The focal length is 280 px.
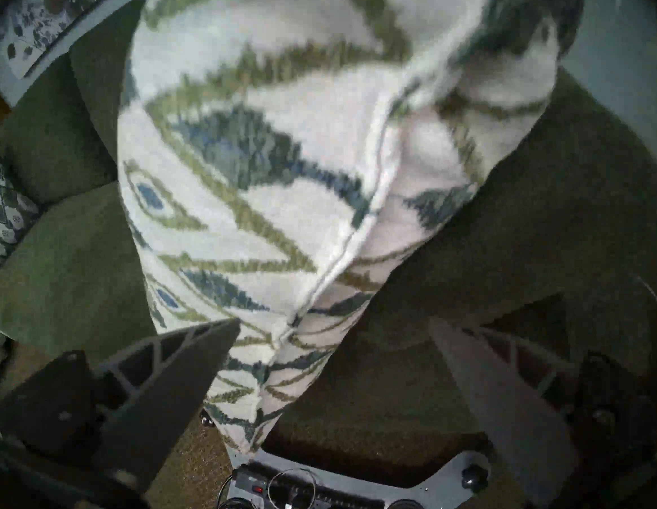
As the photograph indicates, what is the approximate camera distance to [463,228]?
0.616 feet

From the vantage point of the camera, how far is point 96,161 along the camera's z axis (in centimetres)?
78.5

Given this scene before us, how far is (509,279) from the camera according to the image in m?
0.178

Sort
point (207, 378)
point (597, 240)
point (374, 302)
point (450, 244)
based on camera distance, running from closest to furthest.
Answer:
point (207, 378)
point (597, 240)
point (450, 244)
point (374, 302)

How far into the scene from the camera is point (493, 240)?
17.5cm

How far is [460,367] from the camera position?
0.089m

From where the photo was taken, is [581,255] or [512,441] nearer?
[512,441]

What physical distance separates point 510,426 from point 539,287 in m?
0.150

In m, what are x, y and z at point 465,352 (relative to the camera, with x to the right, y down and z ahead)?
(0.045, 0.033, 0.087)

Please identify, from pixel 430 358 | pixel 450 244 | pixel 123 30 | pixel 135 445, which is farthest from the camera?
pixel 123 30

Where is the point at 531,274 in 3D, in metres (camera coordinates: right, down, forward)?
(0.135, 0.014, 0.169)

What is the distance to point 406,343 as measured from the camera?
0.864 feet

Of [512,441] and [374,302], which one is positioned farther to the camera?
[374,302]

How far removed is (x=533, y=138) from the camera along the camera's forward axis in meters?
0.148

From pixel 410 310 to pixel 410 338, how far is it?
1.43 inches

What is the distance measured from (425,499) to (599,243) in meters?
0.708

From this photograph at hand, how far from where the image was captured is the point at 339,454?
2.385ft

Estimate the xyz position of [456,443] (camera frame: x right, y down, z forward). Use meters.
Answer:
(0.338, 0.505, 0.659)

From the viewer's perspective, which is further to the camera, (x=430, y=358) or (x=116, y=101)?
(x=116, y=101)

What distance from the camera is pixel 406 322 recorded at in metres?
0.242

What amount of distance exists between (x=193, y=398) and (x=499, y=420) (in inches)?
3.53

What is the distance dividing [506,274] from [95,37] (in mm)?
1017

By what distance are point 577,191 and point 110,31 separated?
3.147 feet
